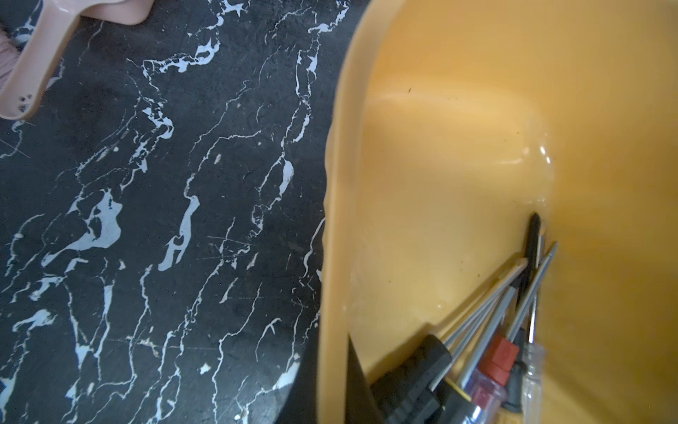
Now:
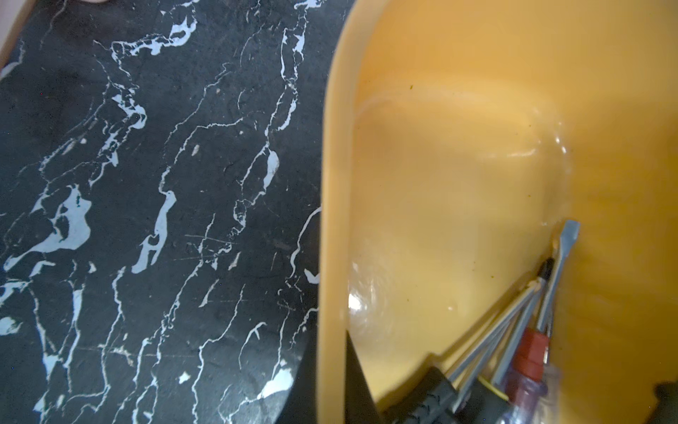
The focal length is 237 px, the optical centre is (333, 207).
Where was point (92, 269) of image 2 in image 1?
[122, 267]
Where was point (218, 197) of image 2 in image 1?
[238, 202]
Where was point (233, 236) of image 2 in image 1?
[252, 238]
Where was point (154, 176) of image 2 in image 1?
[180, 182]
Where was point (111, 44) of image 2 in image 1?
[142, 62]
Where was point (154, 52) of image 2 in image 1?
[181, 70]
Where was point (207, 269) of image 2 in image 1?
[227, 268]
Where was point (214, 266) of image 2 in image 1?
[234, 265]
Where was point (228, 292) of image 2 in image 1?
[246, 289]
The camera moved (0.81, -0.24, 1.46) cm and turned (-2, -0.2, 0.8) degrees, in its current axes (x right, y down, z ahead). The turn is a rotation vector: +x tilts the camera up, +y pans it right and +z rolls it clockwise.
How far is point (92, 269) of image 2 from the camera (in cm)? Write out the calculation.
In image 1: (122, 267)
Lens distortion: small
Without the rotation = (122, 267) rotated by (2, 0.2, -0.8) degrees = (126, 261)
Parallax in x = 126 − 92 = 34 px
Pixels from centre = 126 − 333 = -207 px
Depth = (focal length × move right − pixels from centre × move ahead) / parallax = (237 × 0.81 − (-207) × 1.46) / 34 = (191.97 − (-302.22)) / 34 = 494.19 / 34 = 14.5 cm
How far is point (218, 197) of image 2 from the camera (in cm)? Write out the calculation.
In image 1: (238, 202)
Lens distortion: small
Without the rotation = (238, 202) rotated by (2, 0.2, -0.8) degrees = (239, 195)
Parallax in x = 239 − 218 = 21 px
Pixels from centre = 239 − 333 = -94 px
Depth = (focal length × move right − pixels from centre × move ahead) / parallax = (237 × 0.81 − (-94) × 1.46) / 21 = (191.97 − (-137.24)) / 21 = 329.21 / 21 = 15.7 cm
